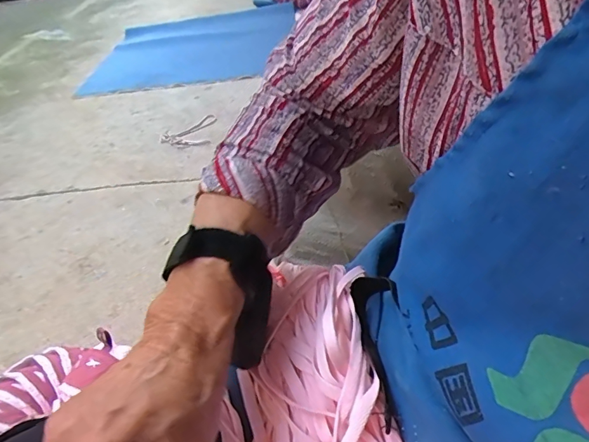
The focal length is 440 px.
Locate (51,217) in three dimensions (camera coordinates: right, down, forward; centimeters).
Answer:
(-68.2, -1.0, 123.0)

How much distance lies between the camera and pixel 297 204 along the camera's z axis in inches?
12.32

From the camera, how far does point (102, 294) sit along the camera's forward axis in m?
0.97

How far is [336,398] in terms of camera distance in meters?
0.27

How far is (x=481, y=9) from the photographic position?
0.610ft

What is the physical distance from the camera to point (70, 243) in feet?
3.69

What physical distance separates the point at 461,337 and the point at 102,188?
1296 mm

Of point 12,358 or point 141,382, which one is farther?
point 12,358

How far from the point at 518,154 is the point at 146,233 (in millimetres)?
1080

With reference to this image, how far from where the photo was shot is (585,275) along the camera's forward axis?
169 millimetres

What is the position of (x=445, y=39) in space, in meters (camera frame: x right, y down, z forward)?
(0.074, -0.089, 0.214)

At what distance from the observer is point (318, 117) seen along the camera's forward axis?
0.31 m

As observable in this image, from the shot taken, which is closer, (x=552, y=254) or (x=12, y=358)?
(x=552, y=254)

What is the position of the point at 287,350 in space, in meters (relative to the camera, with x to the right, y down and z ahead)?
(-0.005, 0.089, 0.301)

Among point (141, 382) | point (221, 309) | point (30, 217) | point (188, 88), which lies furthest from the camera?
point (188, 88)

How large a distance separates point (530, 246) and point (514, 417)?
78 millimetres

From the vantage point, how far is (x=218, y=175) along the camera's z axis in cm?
28.7

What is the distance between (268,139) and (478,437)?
21.1 centimetres

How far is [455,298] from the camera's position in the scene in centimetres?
23.4

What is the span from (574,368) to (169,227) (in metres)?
1.08

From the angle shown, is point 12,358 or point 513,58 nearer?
point 513,58

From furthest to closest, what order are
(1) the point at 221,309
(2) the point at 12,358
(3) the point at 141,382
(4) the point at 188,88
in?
(4) the point at 188,88
(2) the point at 12,358
(1) the point at 221,309
(3) the point at 141,382

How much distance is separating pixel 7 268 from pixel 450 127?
1.16 metres
